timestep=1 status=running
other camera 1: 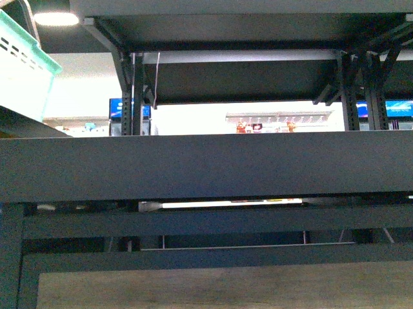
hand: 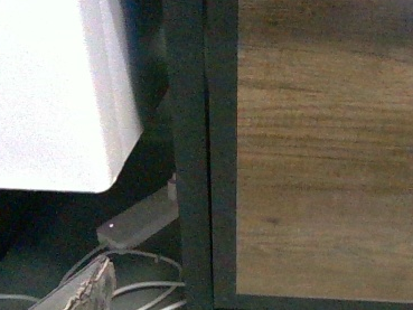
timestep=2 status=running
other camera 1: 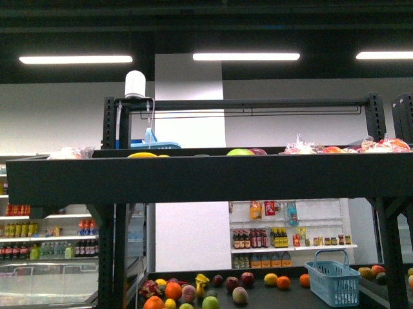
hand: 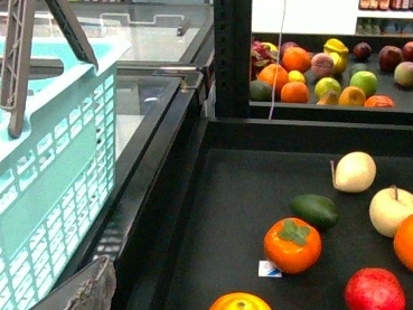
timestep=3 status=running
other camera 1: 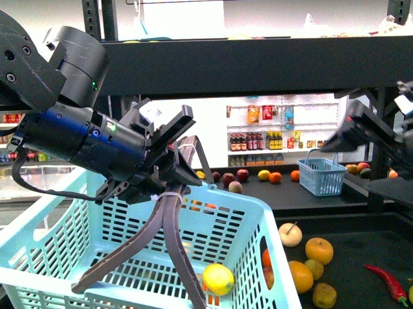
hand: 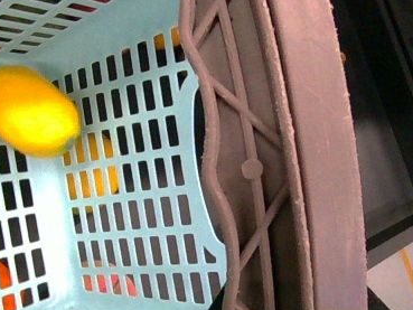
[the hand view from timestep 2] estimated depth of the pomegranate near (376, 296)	52.7 cm
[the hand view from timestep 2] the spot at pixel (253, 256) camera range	68.8 cm
